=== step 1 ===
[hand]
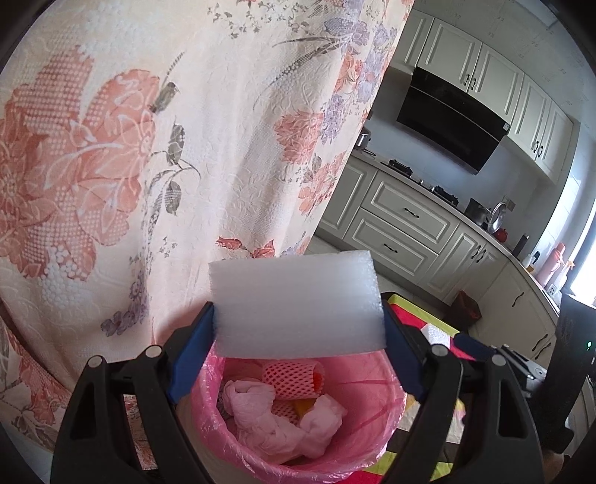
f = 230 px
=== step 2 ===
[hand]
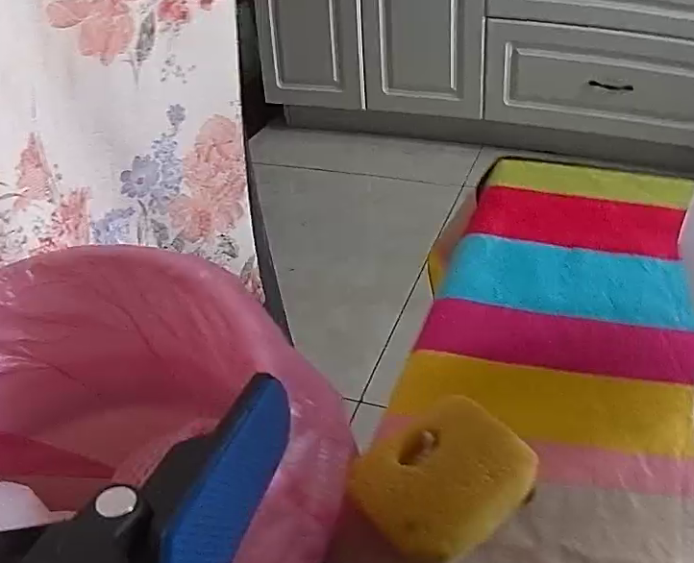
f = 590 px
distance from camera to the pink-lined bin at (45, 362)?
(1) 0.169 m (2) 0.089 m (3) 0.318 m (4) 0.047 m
3

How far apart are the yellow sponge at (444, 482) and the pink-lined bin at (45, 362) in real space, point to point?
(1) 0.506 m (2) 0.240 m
2

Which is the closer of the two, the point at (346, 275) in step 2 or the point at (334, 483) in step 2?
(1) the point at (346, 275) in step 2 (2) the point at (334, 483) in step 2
2

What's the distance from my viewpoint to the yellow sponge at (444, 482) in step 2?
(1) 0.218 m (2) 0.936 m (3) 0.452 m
1

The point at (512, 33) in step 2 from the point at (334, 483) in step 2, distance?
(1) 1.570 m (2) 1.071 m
1

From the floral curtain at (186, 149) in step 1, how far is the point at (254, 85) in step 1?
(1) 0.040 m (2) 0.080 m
2

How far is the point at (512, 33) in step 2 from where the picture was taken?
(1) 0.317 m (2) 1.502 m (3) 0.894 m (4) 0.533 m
2

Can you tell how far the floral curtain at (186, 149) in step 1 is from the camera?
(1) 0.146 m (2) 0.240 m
1

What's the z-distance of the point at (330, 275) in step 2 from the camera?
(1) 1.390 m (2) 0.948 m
1

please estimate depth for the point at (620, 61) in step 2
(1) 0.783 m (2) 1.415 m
2

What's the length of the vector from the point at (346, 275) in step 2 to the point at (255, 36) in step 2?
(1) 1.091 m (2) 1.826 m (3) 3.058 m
1

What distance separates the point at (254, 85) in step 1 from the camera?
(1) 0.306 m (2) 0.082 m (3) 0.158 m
3

